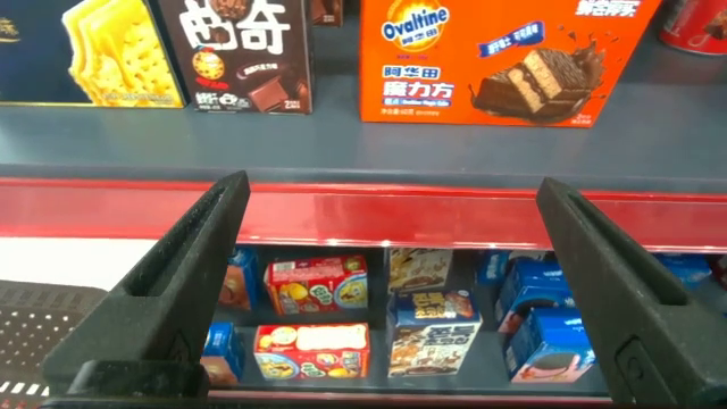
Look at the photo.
Prompt: Could you estimate how far the orange box seen at (507,57) is from the camera, in inches? Number only.
Response: 8.7

Prompt: Now find how far the surface at (151,293) is from the orange box seen at (507,57). I need it in inches. Number only.
Response: 8.7

Prompt: When you look at this photo, can you tell me which of the two, the surface at (704,90) or the surface at (676,289), is positioned farther away from the camera that took it?
Response: surface at (704,90)

Prompt: What's the camera's distance to the surface at (633,135), in inches? Number only.
Response: 10.0

Prompt: Say the depth of the surface at (642,56). I need it in inches. Number only.
Response: 13.0

